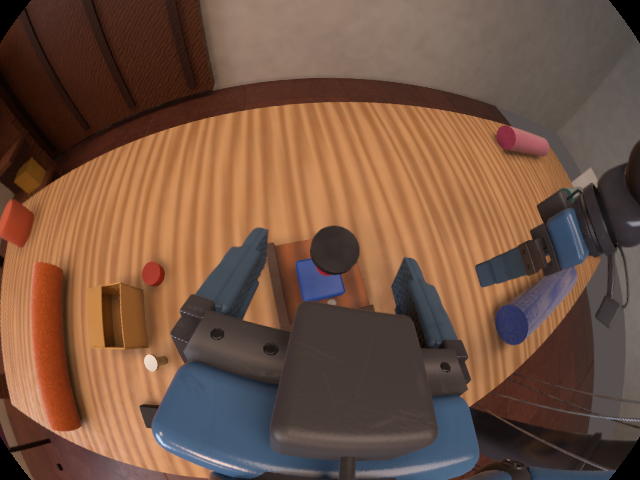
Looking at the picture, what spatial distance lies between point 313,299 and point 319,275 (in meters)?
0.047

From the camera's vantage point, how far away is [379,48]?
1.713 metres

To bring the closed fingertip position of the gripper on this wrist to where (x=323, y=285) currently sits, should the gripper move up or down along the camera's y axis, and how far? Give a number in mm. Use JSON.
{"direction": "down", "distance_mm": 71}

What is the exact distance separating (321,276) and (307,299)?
5.1 cm

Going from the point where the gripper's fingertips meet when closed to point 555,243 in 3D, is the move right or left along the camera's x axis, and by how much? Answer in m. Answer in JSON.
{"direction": "right", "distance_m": 0.201}

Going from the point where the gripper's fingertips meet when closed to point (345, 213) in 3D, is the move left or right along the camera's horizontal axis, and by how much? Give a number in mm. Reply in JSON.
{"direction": "right", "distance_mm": 52}

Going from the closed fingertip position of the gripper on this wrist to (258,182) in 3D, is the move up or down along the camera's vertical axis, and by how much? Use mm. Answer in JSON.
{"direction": "up", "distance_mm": 161}

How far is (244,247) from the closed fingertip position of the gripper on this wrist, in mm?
63

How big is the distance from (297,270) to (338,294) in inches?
3.55

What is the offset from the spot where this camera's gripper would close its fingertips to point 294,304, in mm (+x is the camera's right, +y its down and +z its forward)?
(-61, 116, 286)

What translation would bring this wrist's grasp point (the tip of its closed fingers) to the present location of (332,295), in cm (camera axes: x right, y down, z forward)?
(1.4, 9.0, 25.9)

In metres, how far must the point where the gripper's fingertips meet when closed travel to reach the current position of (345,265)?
0.110

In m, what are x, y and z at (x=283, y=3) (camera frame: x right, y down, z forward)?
(-0.305, -1.979, 1.131)

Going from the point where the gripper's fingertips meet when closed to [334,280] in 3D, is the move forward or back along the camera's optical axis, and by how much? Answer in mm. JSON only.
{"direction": "forward", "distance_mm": 267}

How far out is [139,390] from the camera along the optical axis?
1.073 feet

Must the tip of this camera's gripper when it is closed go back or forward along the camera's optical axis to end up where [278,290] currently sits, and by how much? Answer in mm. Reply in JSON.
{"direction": "forward", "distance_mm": 271}

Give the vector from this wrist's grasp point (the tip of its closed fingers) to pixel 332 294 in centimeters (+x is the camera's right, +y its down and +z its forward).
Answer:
(1.4, 8.8, 25.8)

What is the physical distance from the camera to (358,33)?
5.017 feet

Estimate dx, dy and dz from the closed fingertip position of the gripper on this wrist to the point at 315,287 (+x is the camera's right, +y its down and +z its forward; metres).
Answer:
(-0.018, 0.075, 0.259)

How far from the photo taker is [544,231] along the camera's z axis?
0.135m
